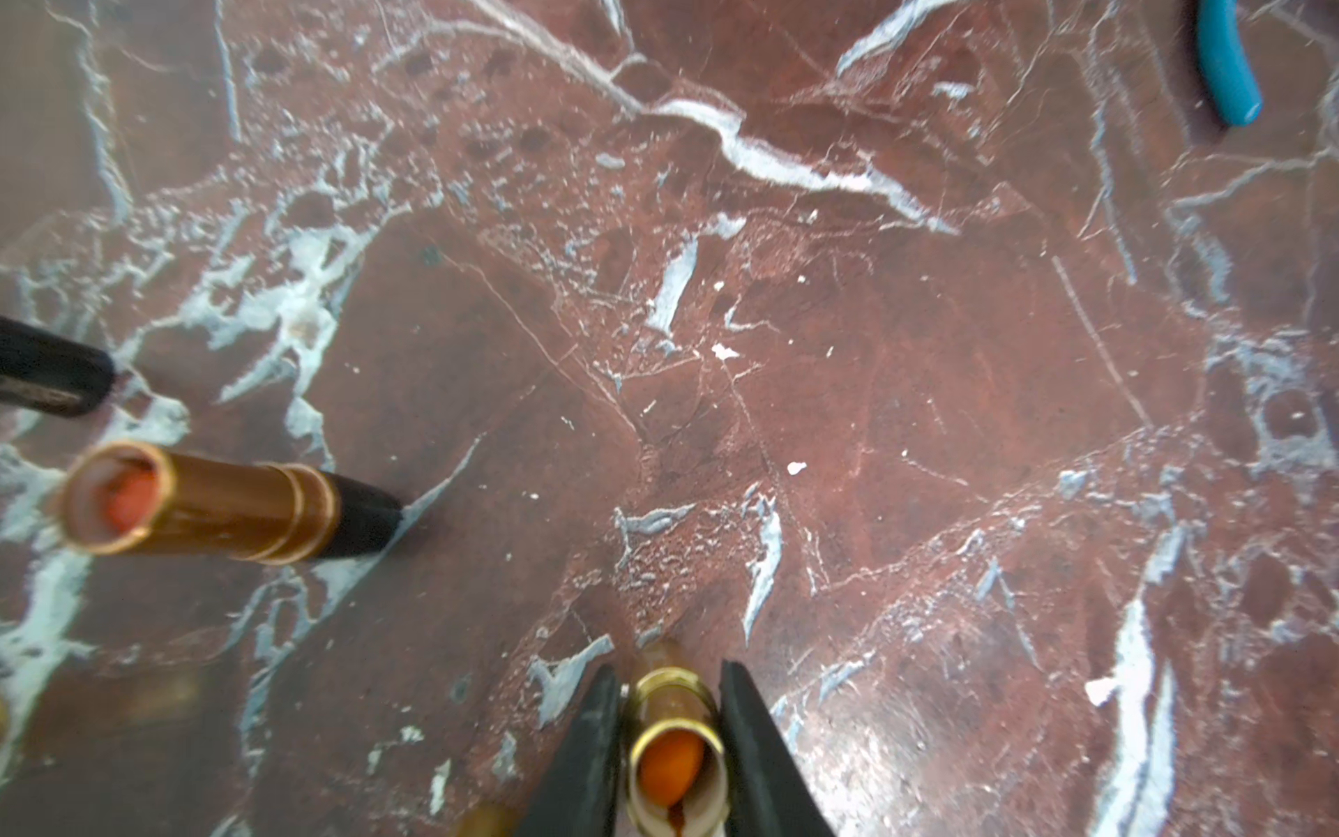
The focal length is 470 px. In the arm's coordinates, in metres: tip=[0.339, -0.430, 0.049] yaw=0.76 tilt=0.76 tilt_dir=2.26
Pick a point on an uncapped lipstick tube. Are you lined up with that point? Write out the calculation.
Uncapped lipstick tube: at (669, 760)
Spot straight below the gripper: (669, 681)
Offset right in the image ≈ -0.001 m
Offset up in the image ≈ -0.008 m
Image right, in the arm's axes = (cos(yaw), sin(yaw)) = (cos(0.76), sin(0.76)) = (0.725, 0.689)
Image up, in the arm's axes = (-sin(yaw), cos(yaw)) = (-0.689, 0.725)
Move = offset right * image right + offset up * image up = -0.001 * (0.725, 0.689) + (-0.008) * (-0.689, 0.725) = (0.005, -0.006) m
Target = tip + move = (0.339, -0.430) + (0.005, -0.006) = (0.344, -0.436) m
Length of the move = sqrt(0.005^2 + (-0.006)^2) = 0.008 m
Lined up (within 0.02 m)? 0.008 < 0.02, so yes
